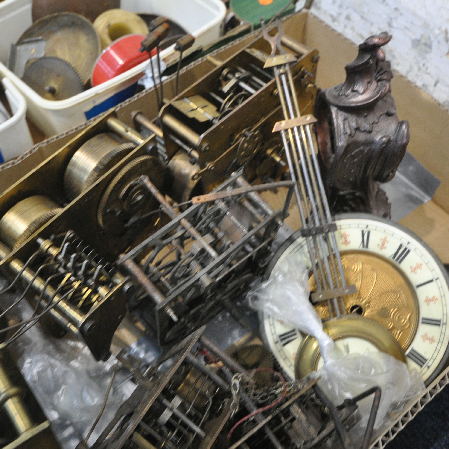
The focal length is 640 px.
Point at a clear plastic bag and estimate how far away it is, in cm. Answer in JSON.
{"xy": [333, 369], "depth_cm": 54.7}
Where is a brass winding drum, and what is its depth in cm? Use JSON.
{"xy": [93, 161], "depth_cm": 59.1}
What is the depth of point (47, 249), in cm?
54.9
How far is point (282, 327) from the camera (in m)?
0.587
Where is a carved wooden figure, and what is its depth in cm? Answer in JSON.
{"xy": [361, 132], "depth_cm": 61.3}
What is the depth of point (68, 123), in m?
0.711
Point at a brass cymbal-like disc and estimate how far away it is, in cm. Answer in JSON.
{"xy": [348, 342], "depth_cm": 55.8}
